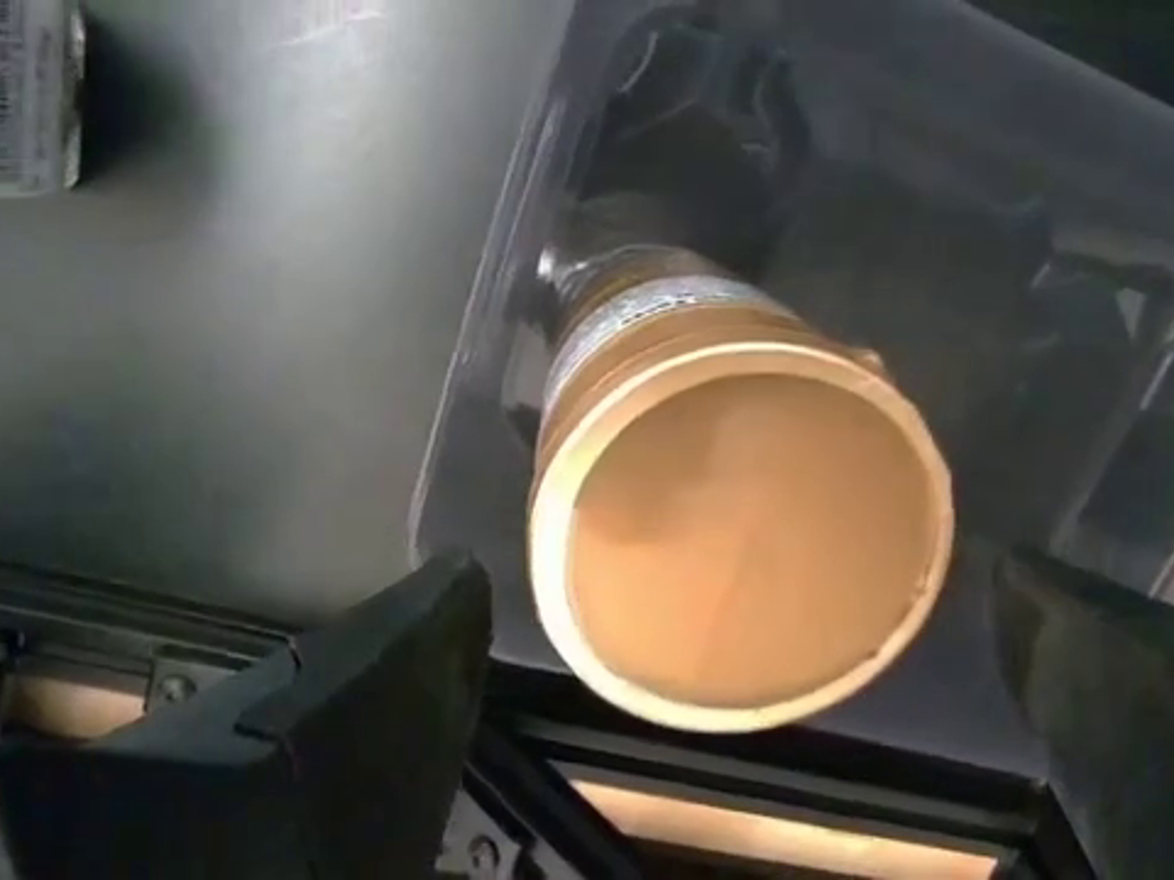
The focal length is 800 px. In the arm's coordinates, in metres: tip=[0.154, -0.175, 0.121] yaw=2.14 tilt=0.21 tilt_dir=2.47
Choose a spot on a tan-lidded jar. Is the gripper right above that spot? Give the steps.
Tan-lidded jar: pixel (730, 529)
Spot straight below the gripper: (724, 571)
Offset right in the image ~ 0.001 m
Offset up in the image ~ 0.007 m
Image right, in the arm's axes = (cos(yaw), sin(yaw)) = (cos(2.14), sin(2.14)) = (-0.539, 0.842)
Image up, in the arm's axes = (-sin(yaw), cos(yaw)) = (-0.842, -0.539)
Move = offset right * image right + offset up * image up = 0.001 * (-0.539, 0.842) + 0.007 * (-0.842, -0.539) = (-0.006, -0.003) m
Goal = tip + move = (0.154, -0.175) + (-0.006, -0.003) = (0.148, -0.178) m
Length of the move = sqrt((-0.006)**2 + (-0.003)**2) = 0.007 m
Lined up (within 0.02 m)? 0.007 < 0.02, so yes
